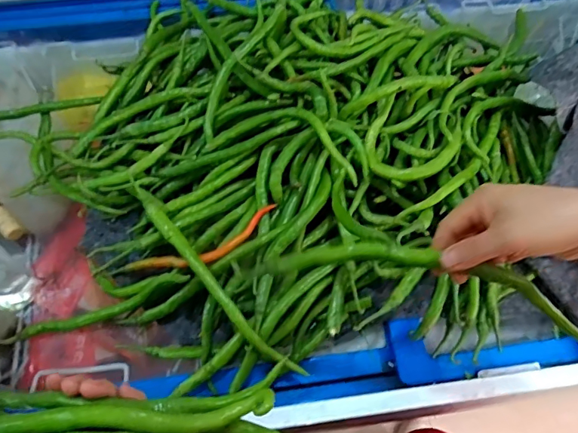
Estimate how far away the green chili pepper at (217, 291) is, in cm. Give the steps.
Endpoints: (135, 187), (289, 369)
Physical size ≈ 29.1 cm
Apparent size = √((289 - 135)² + (369 - 187)²) = 238 px
Focal length ≈ 450 px
Depth = focal length × physical size / apparent size = 450 × 29.1 / 238 = 55.0 cm
